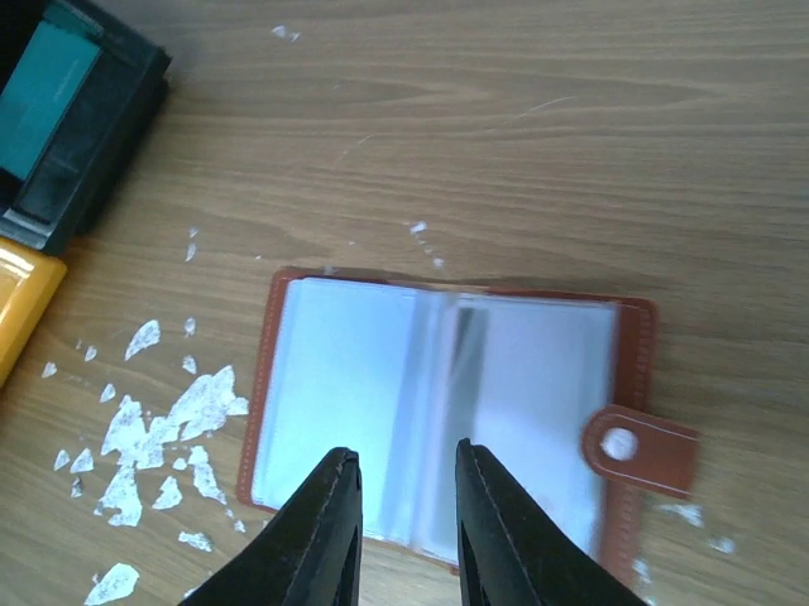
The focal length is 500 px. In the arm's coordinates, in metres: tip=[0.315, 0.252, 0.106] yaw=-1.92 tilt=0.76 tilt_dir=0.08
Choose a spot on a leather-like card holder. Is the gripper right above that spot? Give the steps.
Leather-like card holder: at (392, 371)
Where the gripper would land: (505, 445)
Offset right in the picture ≈ -0.040 m
Offset up in the picture ≈ 0.027 m
Picture right, in the arm's axes = (cos(yaw), sin(yaw)) = (cos(-1.92), sin(-1.92)) = (-0.342, -0.940)
Picture up, in the arm's axes = (-sin(yaw), cos(yaw)) = (0.940, -0.342)
Move = offset right · picture right + offset up · picture up = -0.040 · (-0.342, -0.940) + 0.027 · (0.940, -0.342) = (0.039, 0.028) m
New position = tip + move = (0.315, 0.252) + (0.039, 0.028) = (0.354, 0.280) m
Distance to move = √(0.039² + 0.028²) = 0.048 m
Lined up (within 0.02 m)? 0.048 ≥ 0.02, so no
